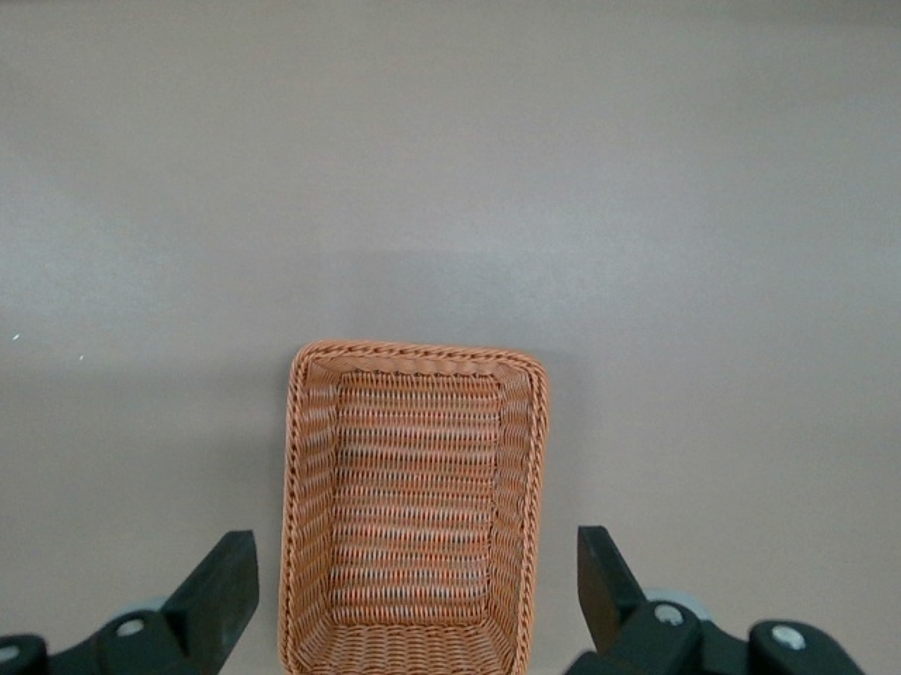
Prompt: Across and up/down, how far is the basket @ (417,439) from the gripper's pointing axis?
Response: 2.4 cm to the left, 9.1 cm down

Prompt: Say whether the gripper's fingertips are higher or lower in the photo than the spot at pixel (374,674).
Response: higher

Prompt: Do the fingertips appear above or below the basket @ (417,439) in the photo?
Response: below

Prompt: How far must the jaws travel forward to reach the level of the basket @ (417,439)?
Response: 39.9 cm

